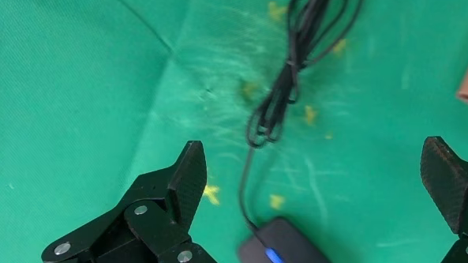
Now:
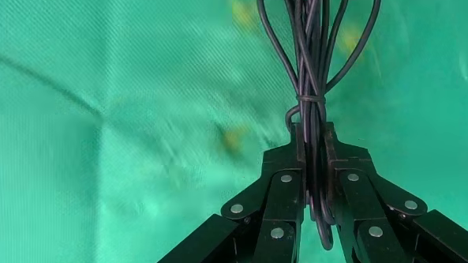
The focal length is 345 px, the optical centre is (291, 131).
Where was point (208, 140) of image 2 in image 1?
[233, 85]
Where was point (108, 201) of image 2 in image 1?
[158, 109]
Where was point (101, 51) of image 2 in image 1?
[183, 11]
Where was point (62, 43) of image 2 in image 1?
[161, 0]
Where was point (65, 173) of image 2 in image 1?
[137, 82]
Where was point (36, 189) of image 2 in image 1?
[116, 89]
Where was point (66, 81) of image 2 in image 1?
[156, 24]
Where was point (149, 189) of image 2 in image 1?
[186, 108]
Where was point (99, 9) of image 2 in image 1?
out of view
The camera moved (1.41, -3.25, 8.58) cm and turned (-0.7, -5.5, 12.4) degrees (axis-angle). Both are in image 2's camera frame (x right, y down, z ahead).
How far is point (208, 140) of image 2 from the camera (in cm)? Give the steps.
Same point in image 1: (233, 85)
Lens distortion: small
With the camera's turn undone = (233, 85) rotated by (0.7, 5.5, -12.4) degrees = (257, 91)
Parallax in x = 257 − 208 = 49 px
Pixels from centre = 257 − 291 = -34 px
Depth = (focal length × move right − pixels from centre × move ahead) / parallax = (345 × 1.41 − (-34) × 8.58) / 49 = (486.45 − (-291.72)) / 49 = 778.17 / 49 = 15.9 cm
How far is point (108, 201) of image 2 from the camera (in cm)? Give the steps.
Same point in image 1: (158, 109)
Lens distortion: small
With the camera's turn undone = (158, 109) rotated by (0.7, 5.5, -12.4) degrees = (193, 130)
Parallax in x = 193 − 108 = 85 px
Pixels from centre = 193 − 291 = -98 px
Depth = (focal length × move right − pixels from centre × move ahead) / parallax = (345 × 1.41 − (-98) × 8.58) / 85 = (486.45 − (-840.84)) / 85 = 1327.29 / 85 = 15.6 cm
